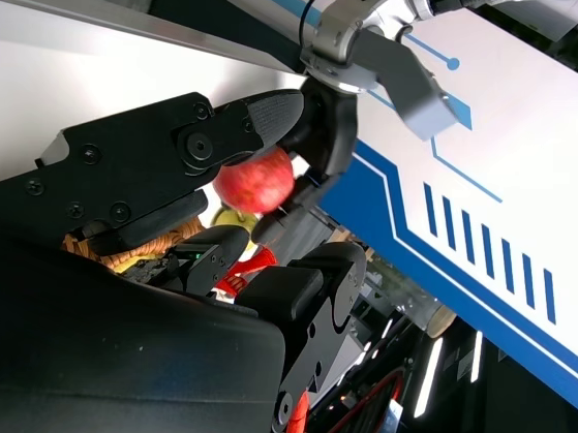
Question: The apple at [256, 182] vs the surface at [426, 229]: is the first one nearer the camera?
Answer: Yes.

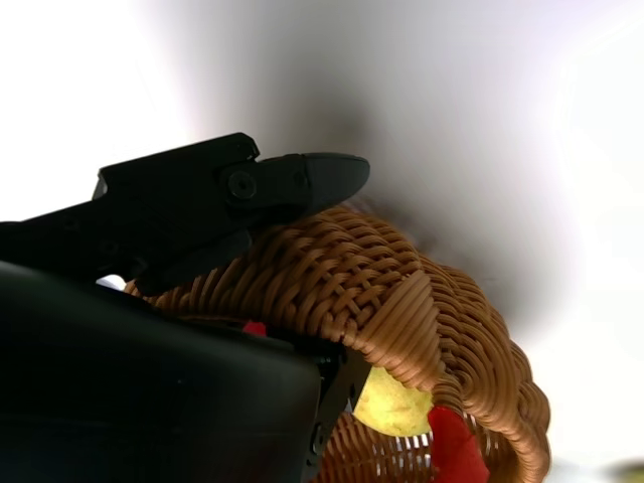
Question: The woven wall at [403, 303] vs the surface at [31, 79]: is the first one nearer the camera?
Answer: Yes.

